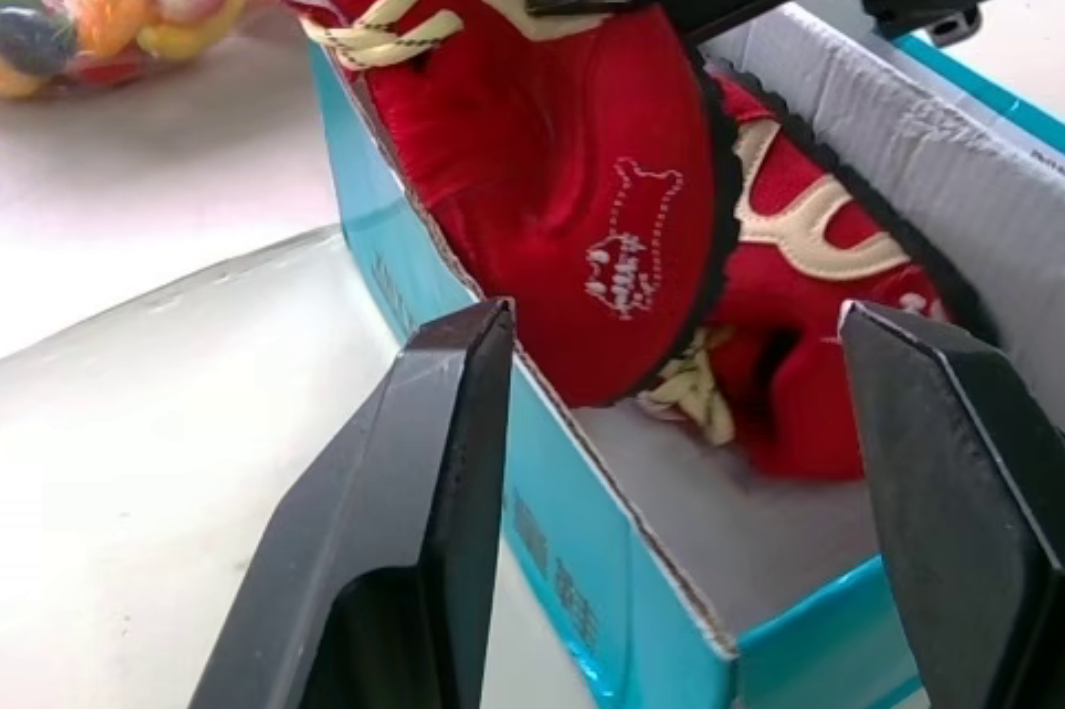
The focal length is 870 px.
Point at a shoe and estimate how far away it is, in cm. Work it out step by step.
Pixel: (756, 383)
Edges: (659, 416), (869, 193)
Apparent size = sqrt((869 - 659)^2 + (416 - 193)^2) = 306 px
Real size ≈ 8.0 cm
Depth = focal length * real size / apparent size = 870 * 8.0 / 306 = 22.7 cm
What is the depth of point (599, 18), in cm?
17.2
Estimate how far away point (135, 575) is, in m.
0.197
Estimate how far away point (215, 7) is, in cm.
32.8
